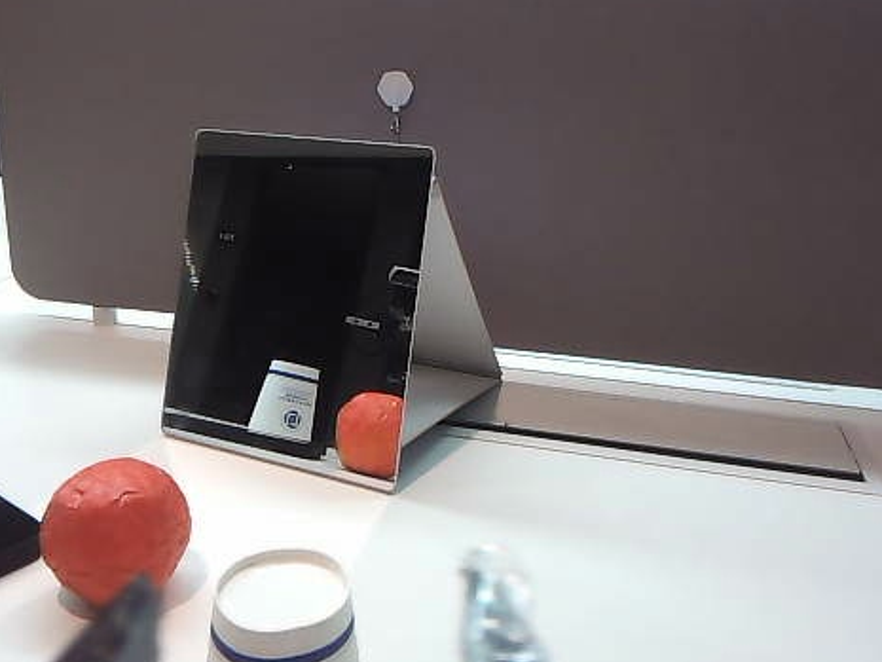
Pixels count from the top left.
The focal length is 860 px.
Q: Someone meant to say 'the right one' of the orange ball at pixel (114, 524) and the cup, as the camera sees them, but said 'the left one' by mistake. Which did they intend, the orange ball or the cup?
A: the cup
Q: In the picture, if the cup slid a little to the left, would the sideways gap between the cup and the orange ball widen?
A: no
